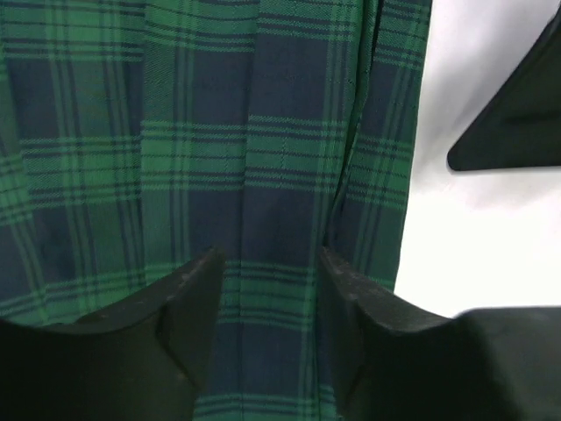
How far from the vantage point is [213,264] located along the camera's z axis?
0.420ft

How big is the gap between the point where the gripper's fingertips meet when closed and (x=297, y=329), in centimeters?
6.5

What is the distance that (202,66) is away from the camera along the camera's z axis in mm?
182

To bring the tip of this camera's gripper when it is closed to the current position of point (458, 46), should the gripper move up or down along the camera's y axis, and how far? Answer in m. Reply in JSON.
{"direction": "up", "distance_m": 0.122}

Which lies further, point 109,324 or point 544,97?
point 544,97

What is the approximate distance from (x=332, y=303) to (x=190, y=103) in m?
0.13

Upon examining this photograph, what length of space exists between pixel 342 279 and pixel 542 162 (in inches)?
4.41

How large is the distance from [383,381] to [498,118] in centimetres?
14.0

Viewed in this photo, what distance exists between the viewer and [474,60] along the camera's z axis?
0.21 metres

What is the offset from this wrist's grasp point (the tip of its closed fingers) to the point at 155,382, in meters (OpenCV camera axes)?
(-0.021, 0.019, -0.077)

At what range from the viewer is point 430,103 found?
0.21 m

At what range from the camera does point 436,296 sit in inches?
8.62

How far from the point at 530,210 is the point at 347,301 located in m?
0.19

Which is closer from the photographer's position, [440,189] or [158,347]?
[158,347]

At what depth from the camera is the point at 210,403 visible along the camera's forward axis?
0.20 m

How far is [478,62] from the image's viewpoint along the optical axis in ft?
0.70

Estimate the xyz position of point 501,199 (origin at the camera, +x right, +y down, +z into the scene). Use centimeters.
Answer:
(13.7, -1.0, 21.3)

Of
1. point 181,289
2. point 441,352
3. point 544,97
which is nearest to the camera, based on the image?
point 441,352

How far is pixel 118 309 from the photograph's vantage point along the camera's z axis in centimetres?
8.1

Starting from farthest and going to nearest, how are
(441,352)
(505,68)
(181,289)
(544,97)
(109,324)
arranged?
1. (505,68)
2. (544,97)
3. (181,289)
4. (109,324)
5. (441,352)

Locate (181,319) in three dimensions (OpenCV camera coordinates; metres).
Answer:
(-0.026, 0.027, 0.088)

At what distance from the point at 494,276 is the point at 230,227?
169 millimetres

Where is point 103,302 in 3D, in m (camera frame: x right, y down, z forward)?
(-0.103, 0.050, 0.196)

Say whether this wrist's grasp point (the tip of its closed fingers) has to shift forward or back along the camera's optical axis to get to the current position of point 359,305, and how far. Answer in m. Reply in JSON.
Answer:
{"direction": "back", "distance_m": 0.068}

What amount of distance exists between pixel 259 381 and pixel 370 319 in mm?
150

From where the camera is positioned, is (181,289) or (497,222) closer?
(181,289)

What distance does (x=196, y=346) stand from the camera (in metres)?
0.10
